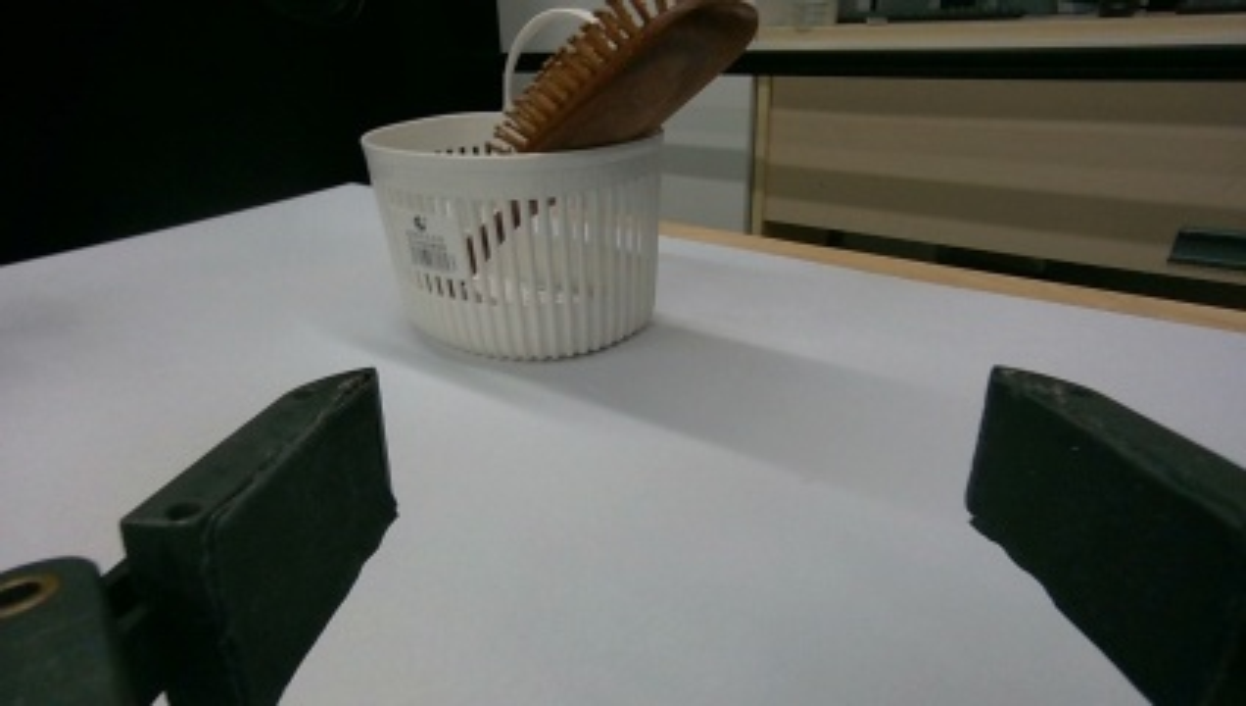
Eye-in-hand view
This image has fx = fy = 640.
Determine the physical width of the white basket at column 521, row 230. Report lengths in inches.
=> 5.2 in
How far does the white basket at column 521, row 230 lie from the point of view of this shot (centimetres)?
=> 28.2 cm
